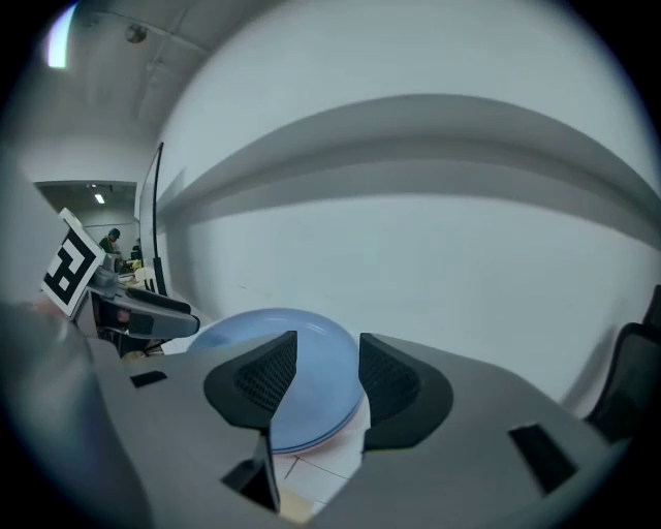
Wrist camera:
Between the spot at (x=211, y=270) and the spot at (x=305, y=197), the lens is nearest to the spot at (x=305, y=197).
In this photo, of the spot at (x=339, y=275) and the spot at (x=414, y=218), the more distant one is the spot at (x=339, y=275).
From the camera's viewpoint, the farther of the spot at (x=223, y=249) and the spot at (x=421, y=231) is the spot at (x=223, y=249).
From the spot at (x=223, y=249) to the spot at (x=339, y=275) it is twenty-five inches.
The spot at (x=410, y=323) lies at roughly fifteen inches from the camera.
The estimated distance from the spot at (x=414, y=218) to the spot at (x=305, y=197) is thirteen inches.
